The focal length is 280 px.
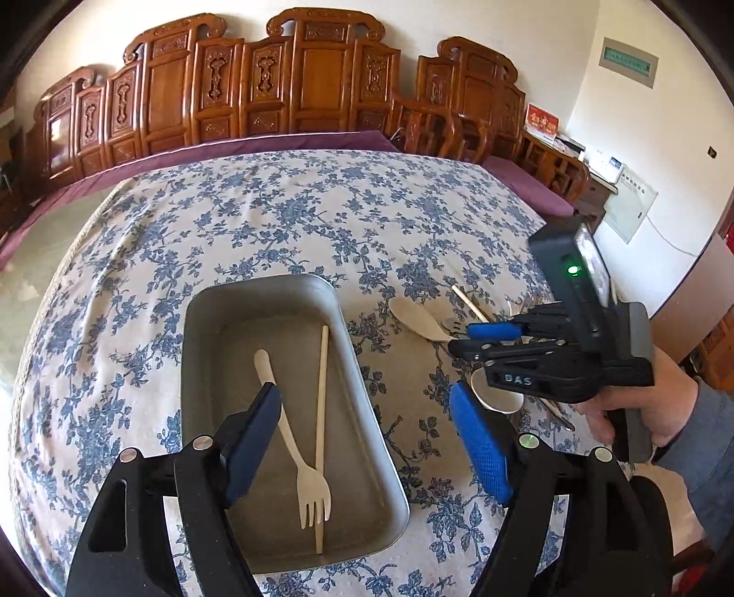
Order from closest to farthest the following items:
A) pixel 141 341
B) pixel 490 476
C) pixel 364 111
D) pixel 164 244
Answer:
pixel 490 476 → pixel 141 341 → pixel 164 244 → pixel 364 111

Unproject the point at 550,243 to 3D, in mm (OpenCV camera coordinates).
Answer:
(103, -38, 130)

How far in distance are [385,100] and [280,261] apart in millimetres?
1173

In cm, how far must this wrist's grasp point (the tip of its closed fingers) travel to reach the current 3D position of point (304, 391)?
10.6

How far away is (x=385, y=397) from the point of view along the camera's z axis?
229mm

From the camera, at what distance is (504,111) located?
114.8 centimetres

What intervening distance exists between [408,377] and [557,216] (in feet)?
3.792

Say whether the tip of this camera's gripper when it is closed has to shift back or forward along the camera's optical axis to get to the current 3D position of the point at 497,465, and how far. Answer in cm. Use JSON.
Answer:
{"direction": "back", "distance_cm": 5.9}

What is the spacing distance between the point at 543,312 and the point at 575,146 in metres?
1.909

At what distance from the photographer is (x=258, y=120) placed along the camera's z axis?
3.105 ft

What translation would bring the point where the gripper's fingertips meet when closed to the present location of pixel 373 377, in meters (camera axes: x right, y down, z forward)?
(0.006, 0.021, 0.110)

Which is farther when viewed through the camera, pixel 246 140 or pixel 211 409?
pixel 246 140

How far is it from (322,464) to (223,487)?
0.137 m

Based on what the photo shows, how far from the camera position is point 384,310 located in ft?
0.953

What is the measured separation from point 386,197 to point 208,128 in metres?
1.033

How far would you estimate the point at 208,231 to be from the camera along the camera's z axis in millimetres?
338

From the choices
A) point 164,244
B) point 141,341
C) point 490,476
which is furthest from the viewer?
point 164,244

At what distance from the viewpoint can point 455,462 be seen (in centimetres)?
19.8

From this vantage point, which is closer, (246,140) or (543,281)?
(543,281)

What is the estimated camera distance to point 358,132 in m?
1.068

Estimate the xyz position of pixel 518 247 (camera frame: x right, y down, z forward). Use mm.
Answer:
(263, -112, 430)

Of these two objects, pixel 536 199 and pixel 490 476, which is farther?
pixel 536 199

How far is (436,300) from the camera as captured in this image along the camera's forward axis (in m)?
0.311

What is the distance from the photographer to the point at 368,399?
16.8cm

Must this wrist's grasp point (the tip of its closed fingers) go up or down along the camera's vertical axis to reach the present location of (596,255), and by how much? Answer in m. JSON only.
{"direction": "up", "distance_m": 0.073}

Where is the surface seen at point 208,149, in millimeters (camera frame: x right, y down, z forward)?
(-616, -634, 843)

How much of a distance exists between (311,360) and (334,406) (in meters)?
0.046
